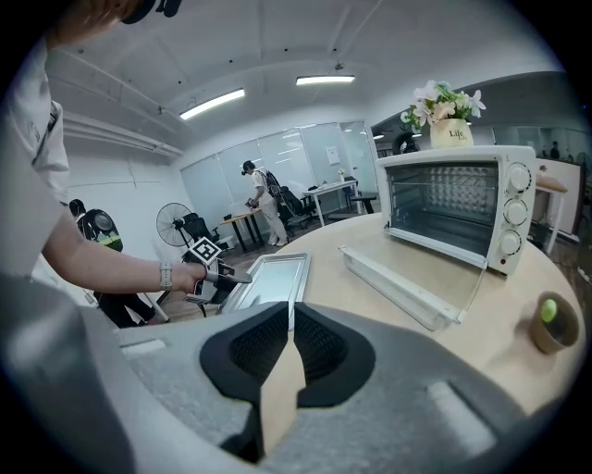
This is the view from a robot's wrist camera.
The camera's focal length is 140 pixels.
> At what distance from the camera does the point at 289,118 appear?
roughly 3.05 m
> At what distance from the camera does the point at 310,254 appear?
roughly 0.50 m
> At what distance from the camera does the point at 228,298 appear?
roughly 0.36 m
> At what distance from the camera does the point at 296,130 appear?
roughly 3.18 m
